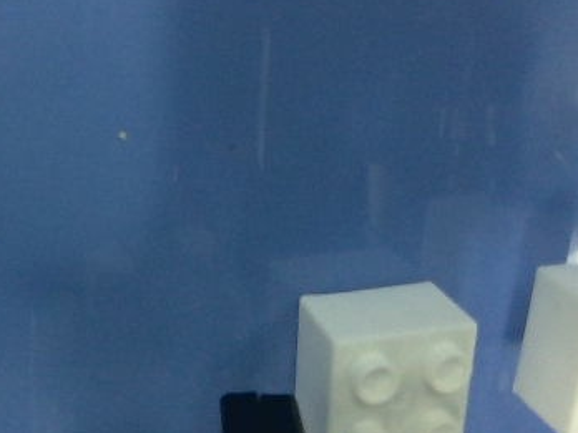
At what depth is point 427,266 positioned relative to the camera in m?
0.182

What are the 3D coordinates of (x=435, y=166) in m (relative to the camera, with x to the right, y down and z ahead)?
(0.032, -0.011, 0.172)

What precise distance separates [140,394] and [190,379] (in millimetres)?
11

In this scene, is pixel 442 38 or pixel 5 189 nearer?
pixel 5 189

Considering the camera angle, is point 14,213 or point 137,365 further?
point 137,365

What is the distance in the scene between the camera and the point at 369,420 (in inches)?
6.46

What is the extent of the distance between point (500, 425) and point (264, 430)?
8.8 centimetres

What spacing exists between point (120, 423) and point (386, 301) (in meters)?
0.064

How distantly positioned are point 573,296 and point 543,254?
0.023 metres

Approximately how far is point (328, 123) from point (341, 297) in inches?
1.53

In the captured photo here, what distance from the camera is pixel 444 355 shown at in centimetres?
16.3

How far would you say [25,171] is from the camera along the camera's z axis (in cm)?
14.0

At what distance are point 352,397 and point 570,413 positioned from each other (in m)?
0.048

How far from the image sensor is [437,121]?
16.8 cm

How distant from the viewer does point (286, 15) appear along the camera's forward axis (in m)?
0.147

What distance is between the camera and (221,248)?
0.161m

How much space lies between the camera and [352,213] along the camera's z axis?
16.9cm

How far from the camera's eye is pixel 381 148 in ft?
0.544

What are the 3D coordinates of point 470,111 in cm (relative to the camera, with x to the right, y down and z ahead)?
(3.9, -2.3, 17.0)

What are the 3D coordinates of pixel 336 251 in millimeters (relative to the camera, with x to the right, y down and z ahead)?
(10, 8, 172)
